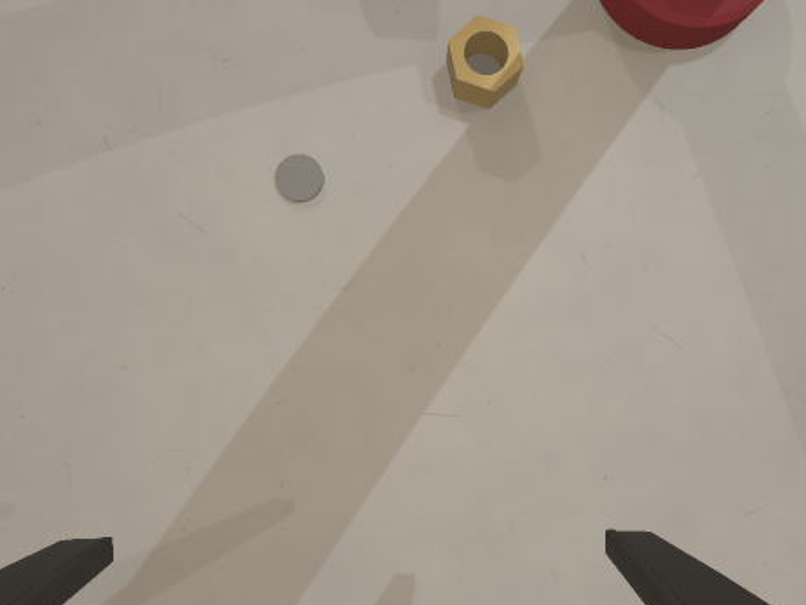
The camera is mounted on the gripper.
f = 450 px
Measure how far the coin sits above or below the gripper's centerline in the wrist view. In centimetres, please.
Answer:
11.4cm up
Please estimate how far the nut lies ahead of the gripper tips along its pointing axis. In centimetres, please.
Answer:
approx. 12.4cm
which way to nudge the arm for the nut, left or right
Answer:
right
